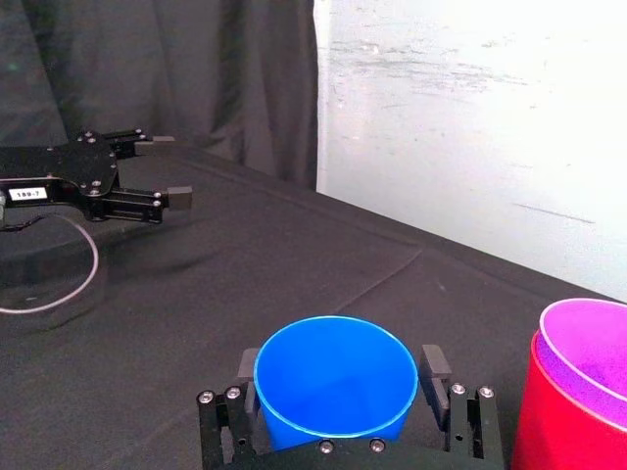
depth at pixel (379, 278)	14.1 inches
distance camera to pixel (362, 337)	7.0 inches
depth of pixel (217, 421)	5.7 inches
